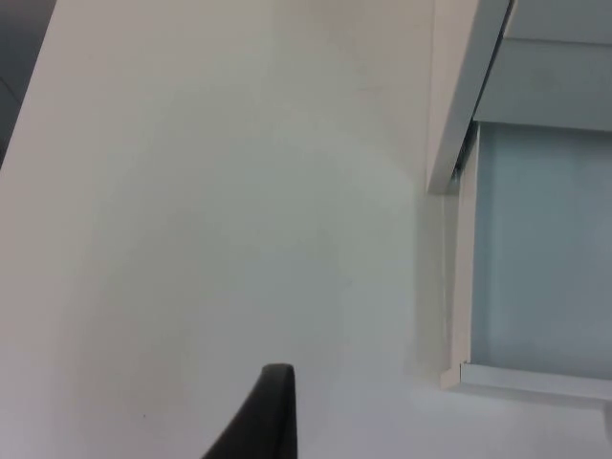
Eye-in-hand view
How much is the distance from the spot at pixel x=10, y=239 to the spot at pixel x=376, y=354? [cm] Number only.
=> 30.8
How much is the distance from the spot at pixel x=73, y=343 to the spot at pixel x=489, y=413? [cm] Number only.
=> 30.3
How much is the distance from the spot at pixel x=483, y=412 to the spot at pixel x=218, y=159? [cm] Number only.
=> 29.1
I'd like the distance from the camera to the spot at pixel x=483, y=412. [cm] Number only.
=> 40.5
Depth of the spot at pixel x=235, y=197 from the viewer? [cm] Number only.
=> 48.8
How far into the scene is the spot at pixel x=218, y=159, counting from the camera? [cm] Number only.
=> 50.5
